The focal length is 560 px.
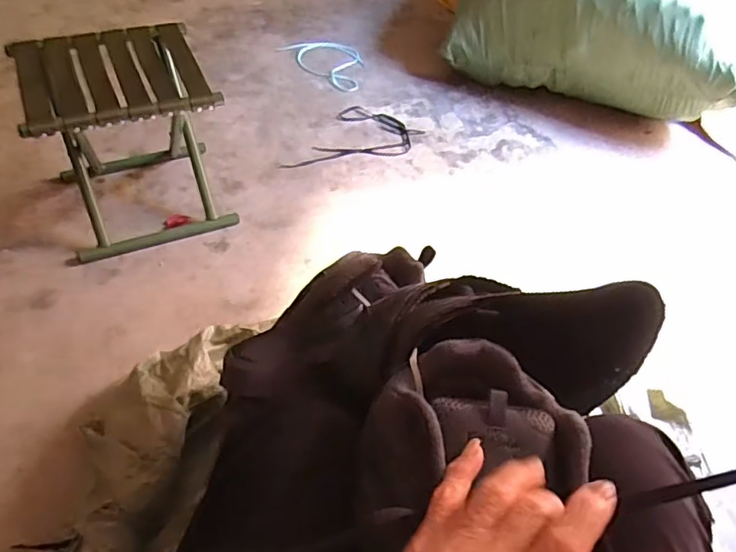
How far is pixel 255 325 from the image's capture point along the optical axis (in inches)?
32.51

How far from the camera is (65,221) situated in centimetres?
111.4

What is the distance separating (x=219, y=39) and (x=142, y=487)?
1.341 meters

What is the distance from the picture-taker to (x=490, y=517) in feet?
0.895

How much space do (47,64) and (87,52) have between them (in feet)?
0.229

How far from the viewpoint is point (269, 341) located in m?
0.568

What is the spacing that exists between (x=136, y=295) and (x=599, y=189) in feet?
3.615

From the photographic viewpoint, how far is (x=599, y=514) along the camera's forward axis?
26.0cm

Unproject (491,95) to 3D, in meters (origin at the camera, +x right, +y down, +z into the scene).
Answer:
(0.343, -0.500, 1.549)

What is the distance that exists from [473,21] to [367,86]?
12.67 inches

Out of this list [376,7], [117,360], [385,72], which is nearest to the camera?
[117,360]

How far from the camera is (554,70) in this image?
1.444 metres

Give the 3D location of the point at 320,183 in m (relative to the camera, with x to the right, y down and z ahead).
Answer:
(-0.108, -0.213, 1.278)

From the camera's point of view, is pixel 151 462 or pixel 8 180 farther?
pixel 8 180

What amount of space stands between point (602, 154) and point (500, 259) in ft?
1.282

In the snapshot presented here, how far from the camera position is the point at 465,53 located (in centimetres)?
148.9

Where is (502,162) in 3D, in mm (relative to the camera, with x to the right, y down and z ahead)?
(330, -280, 1372)

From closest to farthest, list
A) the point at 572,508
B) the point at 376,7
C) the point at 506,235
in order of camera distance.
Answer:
the point at 572,508, the point at 506,235, the point at 376,7

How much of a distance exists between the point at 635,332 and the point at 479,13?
121.1cm

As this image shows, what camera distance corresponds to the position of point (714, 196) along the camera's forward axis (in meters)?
1.425

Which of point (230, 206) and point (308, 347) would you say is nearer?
point (308, 347)

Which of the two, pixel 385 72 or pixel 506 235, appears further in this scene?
pixel 385 72

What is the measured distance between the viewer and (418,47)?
1690mm
